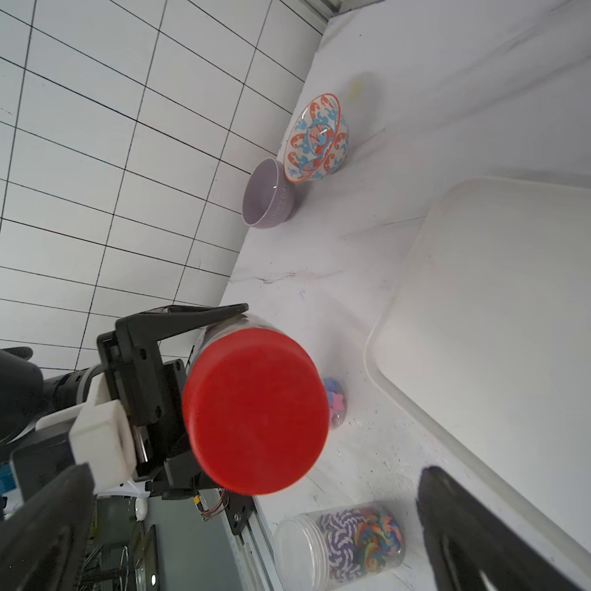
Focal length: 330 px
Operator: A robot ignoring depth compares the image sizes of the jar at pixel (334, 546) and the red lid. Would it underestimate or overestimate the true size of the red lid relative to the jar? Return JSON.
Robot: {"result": "overestimate"}
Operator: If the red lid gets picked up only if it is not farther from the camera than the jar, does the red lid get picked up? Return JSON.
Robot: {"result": "yes"}
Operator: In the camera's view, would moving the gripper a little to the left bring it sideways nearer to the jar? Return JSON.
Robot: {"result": "no"}
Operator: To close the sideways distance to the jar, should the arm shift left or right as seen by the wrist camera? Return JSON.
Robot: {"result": "right"}
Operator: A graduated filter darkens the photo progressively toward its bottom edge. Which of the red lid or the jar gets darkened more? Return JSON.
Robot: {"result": "the jar"}
